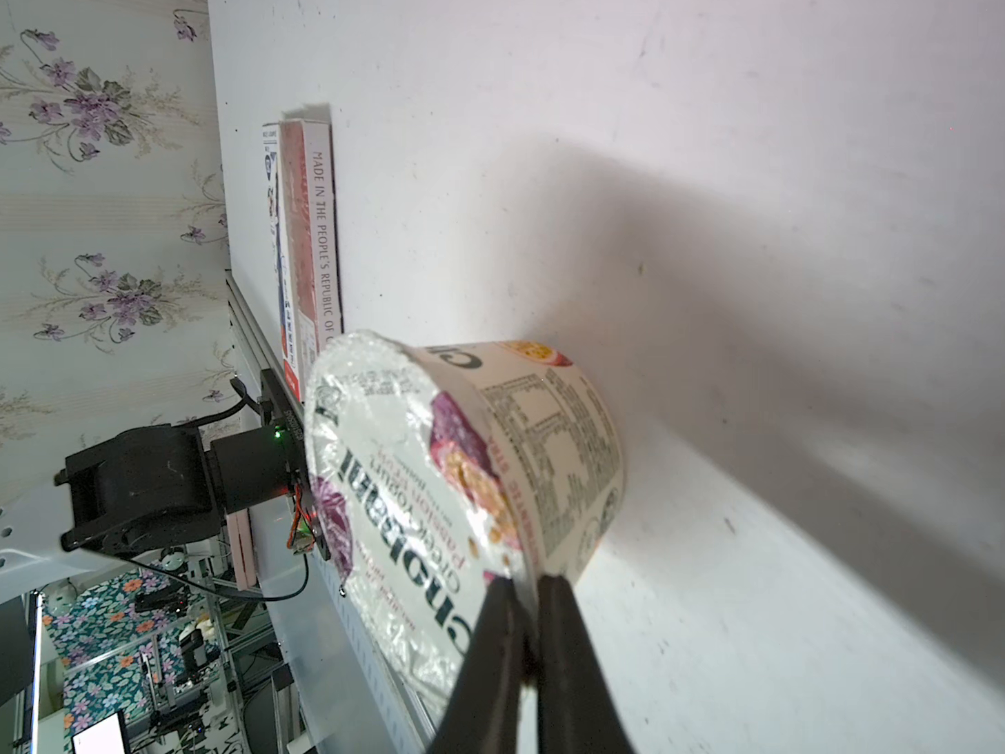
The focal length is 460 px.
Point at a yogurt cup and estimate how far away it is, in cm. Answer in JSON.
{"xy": [462, 445], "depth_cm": 8.7}
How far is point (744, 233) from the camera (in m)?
0.10
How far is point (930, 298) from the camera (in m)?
0.08
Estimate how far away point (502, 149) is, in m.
0.15
